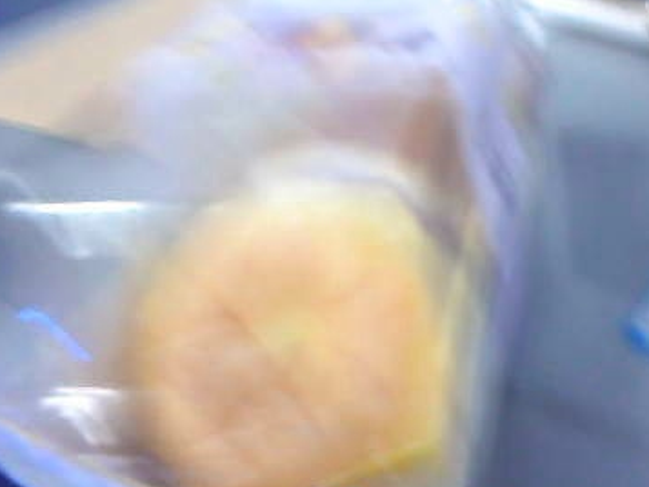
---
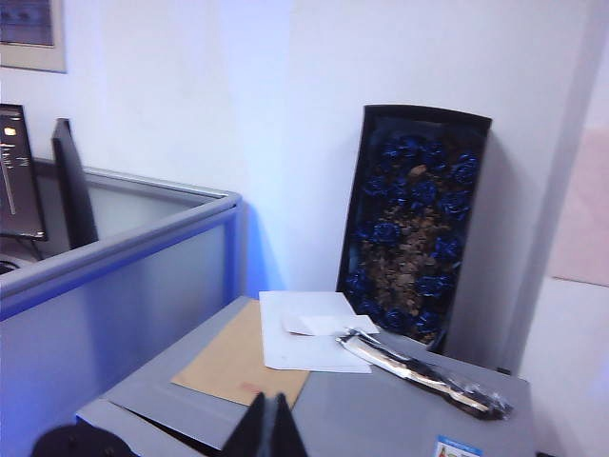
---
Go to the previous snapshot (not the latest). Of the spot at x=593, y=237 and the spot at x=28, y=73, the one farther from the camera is the spot at x=28, y=73.
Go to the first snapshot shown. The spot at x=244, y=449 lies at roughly 12.4 cm from the camera.
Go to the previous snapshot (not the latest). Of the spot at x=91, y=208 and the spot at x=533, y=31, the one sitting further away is the spot at x=533, y=31.
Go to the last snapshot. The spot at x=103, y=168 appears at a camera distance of 114.0 cm.
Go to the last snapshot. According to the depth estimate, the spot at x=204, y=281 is 91.2 cm from the camera.
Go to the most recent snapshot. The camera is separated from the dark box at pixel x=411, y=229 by 78.7 cm.
